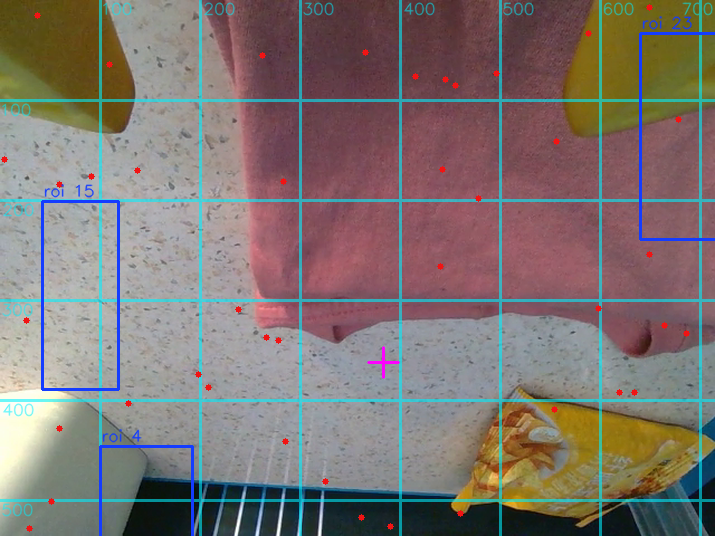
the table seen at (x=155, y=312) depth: 0.234 m
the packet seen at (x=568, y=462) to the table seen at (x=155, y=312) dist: 0.279 m
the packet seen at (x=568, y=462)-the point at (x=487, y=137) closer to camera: the point at (x=487, y=137)
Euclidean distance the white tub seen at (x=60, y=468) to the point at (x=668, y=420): 0.404 m
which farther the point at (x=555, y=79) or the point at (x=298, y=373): the point at (x=298, y=373)
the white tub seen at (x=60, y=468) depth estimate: 0.270 m
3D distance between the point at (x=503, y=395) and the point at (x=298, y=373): 0.133 m
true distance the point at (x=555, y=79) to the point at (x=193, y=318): 0.203 m
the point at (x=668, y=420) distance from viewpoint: 0.298 m
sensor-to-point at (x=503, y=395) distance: 0.282 m
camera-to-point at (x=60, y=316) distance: 0.239 m
